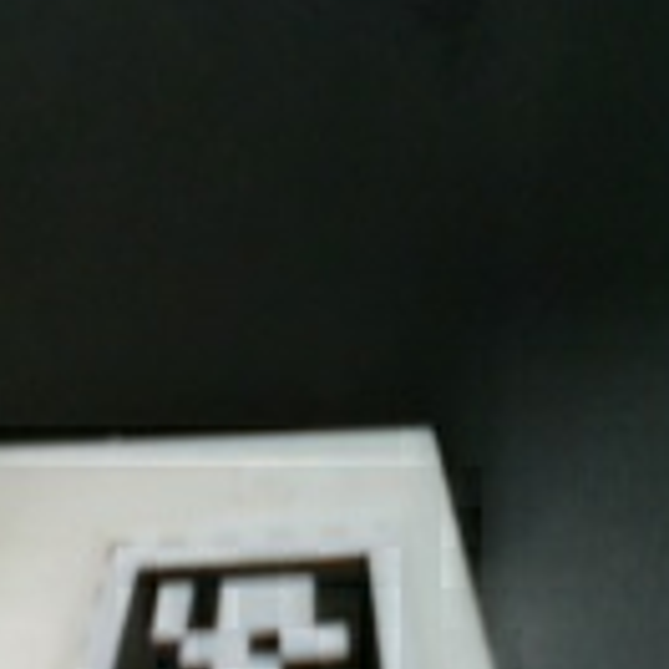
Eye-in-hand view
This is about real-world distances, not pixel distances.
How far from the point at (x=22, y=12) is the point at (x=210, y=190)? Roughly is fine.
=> 2 cm
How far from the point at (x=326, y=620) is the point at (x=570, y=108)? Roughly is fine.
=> 4 cm
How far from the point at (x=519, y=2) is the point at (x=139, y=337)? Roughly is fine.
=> 4 cm
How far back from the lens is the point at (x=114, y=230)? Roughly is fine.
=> 8 cm
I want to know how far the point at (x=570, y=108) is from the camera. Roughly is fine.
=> 9 cm
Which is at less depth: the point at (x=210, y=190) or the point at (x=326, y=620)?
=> the point at (x=326, y=620)
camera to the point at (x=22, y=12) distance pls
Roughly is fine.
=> 8 cm
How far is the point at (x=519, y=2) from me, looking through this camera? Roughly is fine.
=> 8 cm
